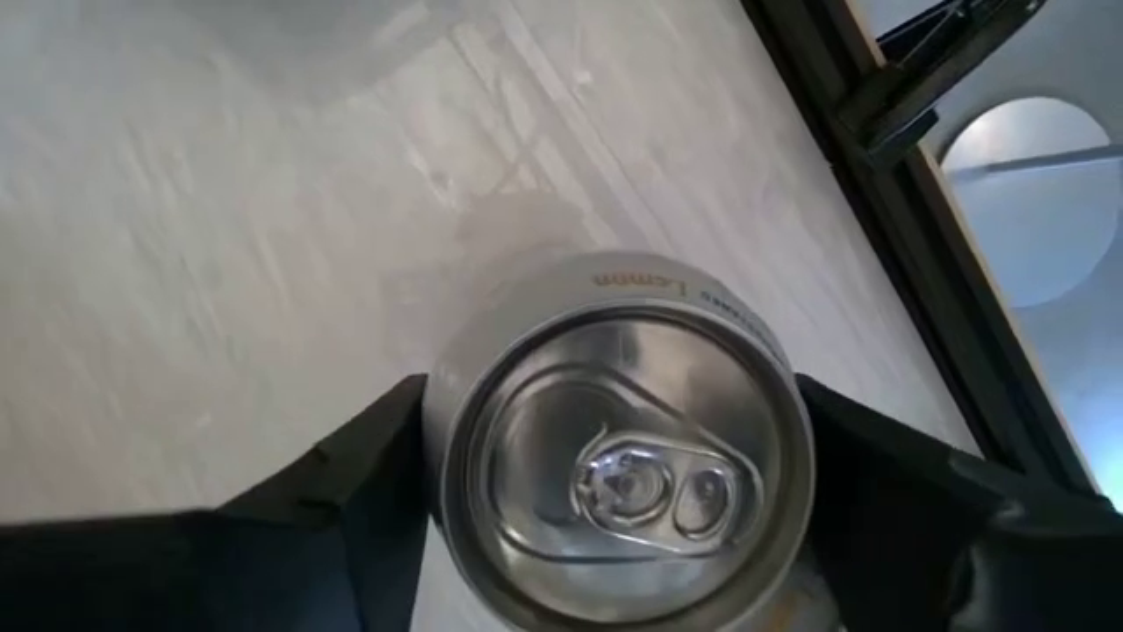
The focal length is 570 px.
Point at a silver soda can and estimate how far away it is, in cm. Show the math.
Pixel: (622, 457)
Endpoints: (427, 442), (811, 442)
Size in the image = 811 - 427 = 384 px
Physical size ~ 6.0 cm
Depth = focal length * physical size / size in the image = 570 * 6.0 / 384 = 8.9 cm
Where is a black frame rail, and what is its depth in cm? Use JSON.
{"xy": [867, 85], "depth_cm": 17.0}
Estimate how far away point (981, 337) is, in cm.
20.5
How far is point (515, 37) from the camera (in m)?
0.195
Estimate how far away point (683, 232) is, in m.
0.216
